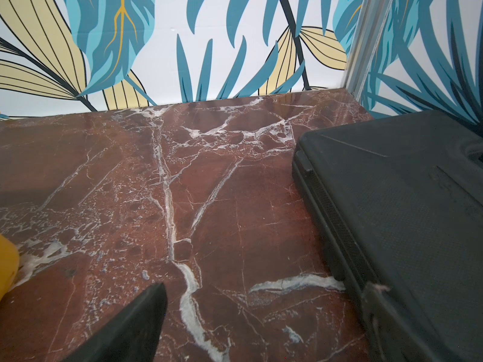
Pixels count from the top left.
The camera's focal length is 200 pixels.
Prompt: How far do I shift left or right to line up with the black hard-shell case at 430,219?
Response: Roughly 12 cm to the right for the black hard-shell case at 430,219.

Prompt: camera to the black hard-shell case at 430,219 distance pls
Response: The depth is 15 cm.

